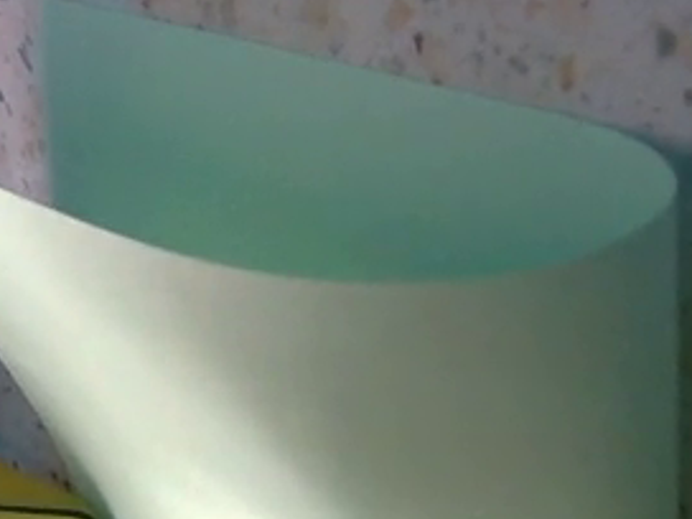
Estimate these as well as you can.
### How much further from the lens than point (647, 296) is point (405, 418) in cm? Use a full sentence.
The depth of point (405, 418) exceeds that of point (647, 296) by 2.0 cm.

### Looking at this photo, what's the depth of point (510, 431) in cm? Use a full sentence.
From the viewpoint of this photo, point (510, 431) is 8.4 cm away.

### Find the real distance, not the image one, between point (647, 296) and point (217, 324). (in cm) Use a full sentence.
In the real scene, point (647, 296) and point (217, 324) are separated by 5.3 cm, point to point.

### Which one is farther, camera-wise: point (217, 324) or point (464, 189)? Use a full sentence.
From the camera's viewpoint, the farther of point (217, 324) and point (464, 189) is point (217, 324).

